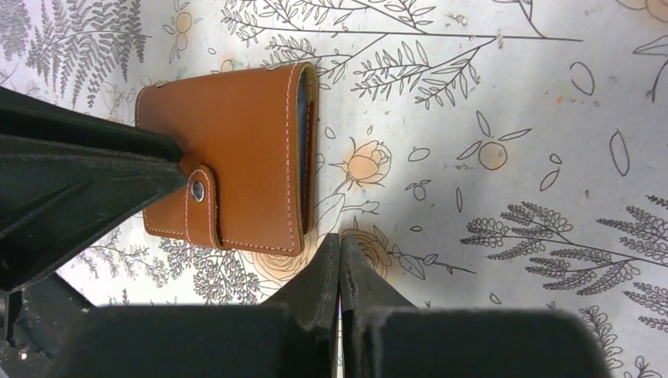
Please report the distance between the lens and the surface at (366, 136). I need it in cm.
15
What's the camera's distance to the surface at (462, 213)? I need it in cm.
13
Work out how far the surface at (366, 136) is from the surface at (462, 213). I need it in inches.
2
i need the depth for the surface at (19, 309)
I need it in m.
0.32
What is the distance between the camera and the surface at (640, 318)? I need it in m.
0.10
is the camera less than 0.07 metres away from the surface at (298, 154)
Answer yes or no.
No.
